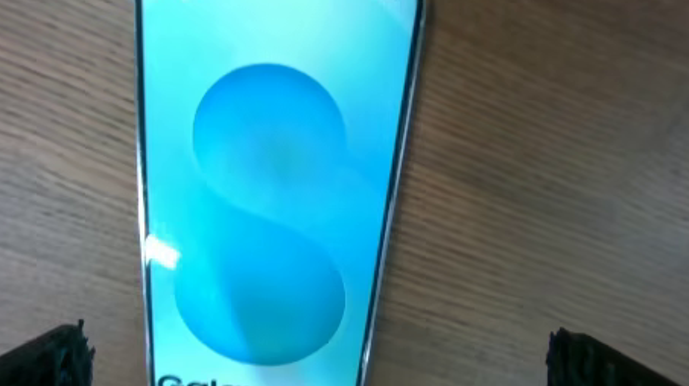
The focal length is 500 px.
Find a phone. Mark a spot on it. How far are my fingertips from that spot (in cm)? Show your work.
Where the fingertips would meet: at (324, 355), depth: about 9.5 cm
Phone: at (279, 32), depth: about 12.1 cm
Ahead = object depth - fingertip depth = 12.1 - 9.5 = 2.6 cm
Right of the fingertips: about -1.1 cm
Down from the fingertips: about -7.0 cm
Straight-line distance = sqrt(ahead^2 + right^2 + down^2) = sqrt(2.6^2 + (-1.1)^2 + (-7.0)^2) = 7.5 cm
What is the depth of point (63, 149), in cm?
14.1
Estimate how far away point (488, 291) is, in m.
0.157
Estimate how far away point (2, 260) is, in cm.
15.4
